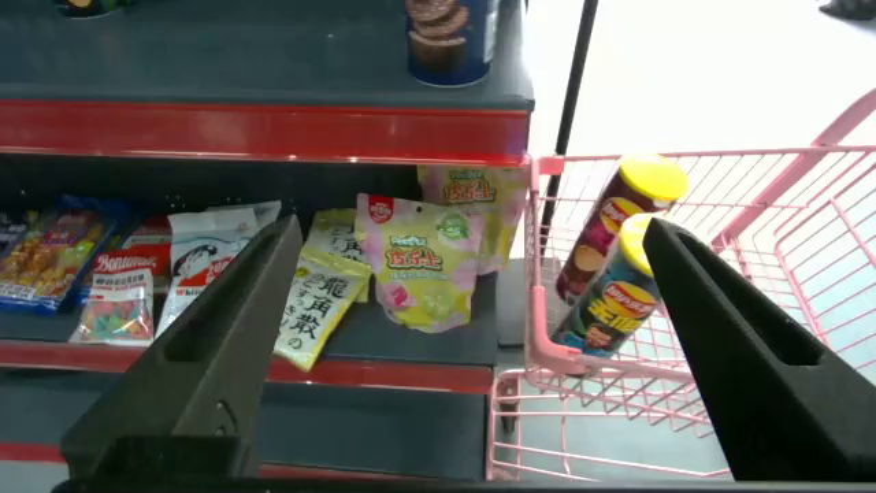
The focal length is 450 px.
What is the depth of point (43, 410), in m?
1.017
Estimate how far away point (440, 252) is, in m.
0.579
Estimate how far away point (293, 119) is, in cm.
33.3
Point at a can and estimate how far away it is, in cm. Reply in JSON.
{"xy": [452, 25], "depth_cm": 30.3}
